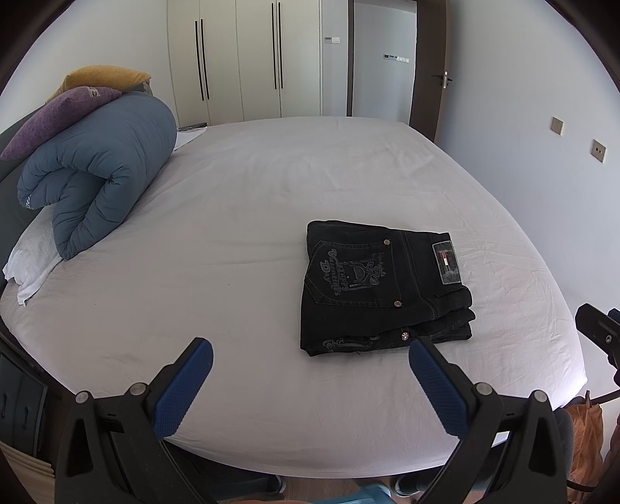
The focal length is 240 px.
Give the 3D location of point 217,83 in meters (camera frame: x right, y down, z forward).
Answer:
(-1.016, -2.012, 1.897)

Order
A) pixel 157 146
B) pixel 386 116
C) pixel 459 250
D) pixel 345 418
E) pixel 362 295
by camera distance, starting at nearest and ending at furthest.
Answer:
pixel 345 418 < pixel 362 295 < pixel 459 250 < pixel 157 146 < pixel 386 116

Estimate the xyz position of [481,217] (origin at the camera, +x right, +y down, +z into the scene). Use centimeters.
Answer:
(47.1, -13.7, 52.3)

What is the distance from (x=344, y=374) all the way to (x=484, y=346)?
0.234 meters

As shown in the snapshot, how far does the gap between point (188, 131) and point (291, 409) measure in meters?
1.892

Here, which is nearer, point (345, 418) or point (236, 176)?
point (345, 418)

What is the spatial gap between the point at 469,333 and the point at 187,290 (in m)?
0.476

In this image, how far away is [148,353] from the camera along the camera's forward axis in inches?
11.66

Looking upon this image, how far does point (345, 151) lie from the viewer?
86.8 cm

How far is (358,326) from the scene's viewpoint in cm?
30.3

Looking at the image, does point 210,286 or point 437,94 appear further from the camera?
point 437,94

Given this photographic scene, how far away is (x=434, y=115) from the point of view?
1675mm

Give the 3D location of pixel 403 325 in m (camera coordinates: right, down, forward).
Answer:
(0.127, 0.079, 0.298)

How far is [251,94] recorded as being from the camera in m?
2.014

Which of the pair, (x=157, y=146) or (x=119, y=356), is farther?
(x=157, y=146)

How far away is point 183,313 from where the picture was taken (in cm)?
35.4

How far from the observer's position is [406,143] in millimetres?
955

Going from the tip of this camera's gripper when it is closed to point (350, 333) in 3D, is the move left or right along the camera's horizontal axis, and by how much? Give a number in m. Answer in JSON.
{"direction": "right", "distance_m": 0.052}

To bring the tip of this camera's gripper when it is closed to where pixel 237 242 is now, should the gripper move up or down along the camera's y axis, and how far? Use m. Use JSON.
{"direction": "up", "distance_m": 0.087}

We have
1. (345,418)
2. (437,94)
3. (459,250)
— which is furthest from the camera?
(437,94)

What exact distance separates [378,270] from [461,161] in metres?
2.143

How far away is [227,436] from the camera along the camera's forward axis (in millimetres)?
224

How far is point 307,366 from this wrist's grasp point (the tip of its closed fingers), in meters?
0.192

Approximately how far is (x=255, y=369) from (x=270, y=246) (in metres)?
0.253

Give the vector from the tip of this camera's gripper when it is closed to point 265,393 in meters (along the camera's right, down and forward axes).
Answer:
(-0.057, 0.125, 0.139)

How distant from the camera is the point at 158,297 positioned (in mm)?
377

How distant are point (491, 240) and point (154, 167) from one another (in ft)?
3.617
